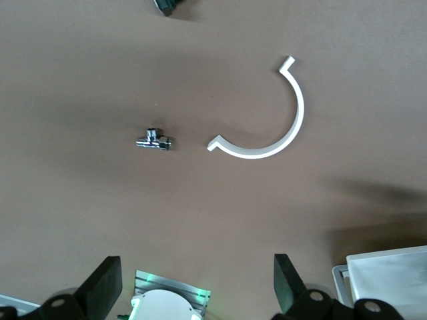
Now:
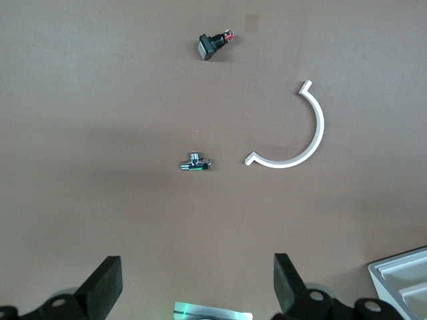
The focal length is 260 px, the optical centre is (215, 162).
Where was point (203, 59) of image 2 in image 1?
[162, 14]
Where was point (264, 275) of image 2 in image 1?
[224, 260]
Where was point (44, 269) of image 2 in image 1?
[9, 224]
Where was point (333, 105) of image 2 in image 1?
[321, 90]
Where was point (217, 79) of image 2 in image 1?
[179, 42]
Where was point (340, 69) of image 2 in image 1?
[336, 43]
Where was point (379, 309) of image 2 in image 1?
on the gripper
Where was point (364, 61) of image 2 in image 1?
[370, 36]
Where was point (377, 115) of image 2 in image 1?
[373, 109]
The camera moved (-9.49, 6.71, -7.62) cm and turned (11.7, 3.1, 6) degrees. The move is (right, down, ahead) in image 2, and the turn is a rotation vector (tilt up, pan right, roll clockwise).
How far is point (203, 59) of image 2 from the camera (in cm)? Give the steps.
Match in image 1: (162, 14)
Lens distortion: small
Corrected for the turn = (162, 14) rotated by (-11.7, -3.1, -6) degrees = (141, 83)
Disparity in x = 141 - 203 = -62 px
Pixels from centre = 141 - 215 = -74 px
Depth = (focal length · move right - pixels from centre · move ahead) / disparity = (260 · (-9.49) - (-74) · (-7.62)) / (-62) = (-2467.4 - 563.88) / (-62) = -3031.28 / (-62) = 48.9 cm
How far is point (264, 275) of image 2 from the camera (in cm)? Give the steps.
Match in image 1: (224, 260)
Lens distortion: small
Corrected for the turn = (224, 260) rotated by (-11.7, -3.1, -6) degrees = (224, 325)
Disparity in y = 325 - 275 = 50 px
Pixels from centre = 325 - 162 = 163 px
Depth = (focal length · move down - pixels from centre · move ahead) / disparity = (260 · 6.71 - 163 · (-7.62)) / 50 = (1744.6 - (-1242.06)) / 50 = 2986.66 / 50 = 59.7 cm
